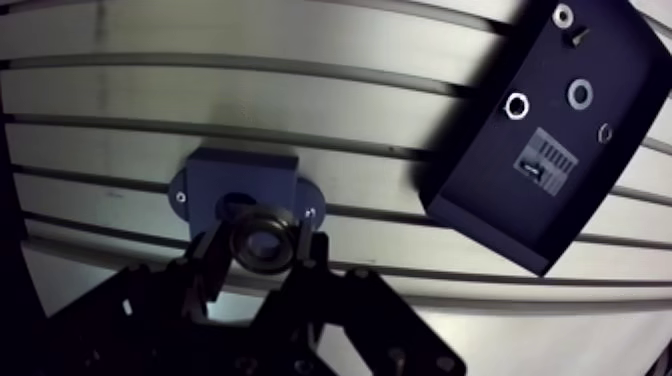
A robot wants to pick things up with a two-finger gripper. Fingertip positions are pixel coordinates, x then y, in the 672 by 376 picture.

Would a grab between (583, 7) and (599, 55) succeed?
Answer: No

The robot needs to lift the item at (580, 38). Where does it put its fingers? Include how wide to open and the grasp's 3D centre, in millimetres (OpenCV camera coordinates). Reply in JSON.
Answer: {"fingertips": [[565, 10], [583, 66]], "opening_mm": 42, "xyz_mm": [171, -113, 213]}

